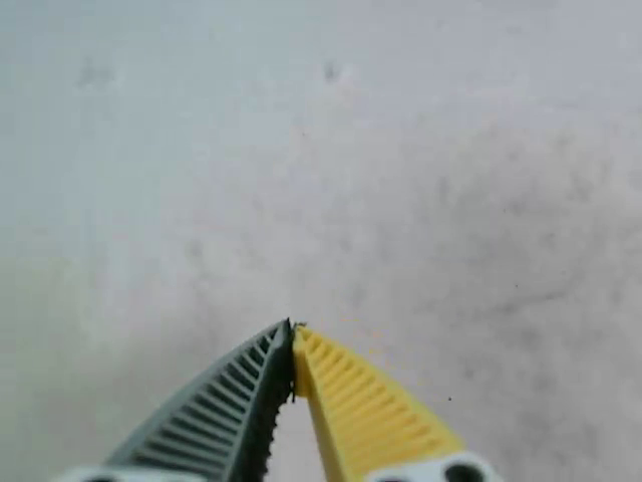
Input: Which one's further back, the point at (75, 392) or the point at (491, 223)? Return JSON.
Output: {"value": "point at (491, 223)"}
Input: Could you work out the distance between the point at (491, 223) and the point at (75, 392)? Use meters. Return JSON.
Output: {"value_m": 0.172}
Input: Range to the point at (614, 250)? Use meters. Return JSON.
Output: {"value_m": 0.181}
Input: Going by depth from the camera, is the point at (194, 95) the nearer one relative to the point at (312, 227)? Return JSON.
Output: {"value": false}
Input: Estimate the distance between the camera and the point at (485, 127). Use meters. Return JSON.
Output: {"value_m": 0.213}
Input: Where along the depth axis is the point at (76, 188), counting from the camera? Use meters. Return JSON.
Output: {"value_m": 0.203}
Input: how far is the point at (485, 127) from the point at (312, 227) in real life
Use meters. Return JSON.
Output: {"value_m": 0.096}
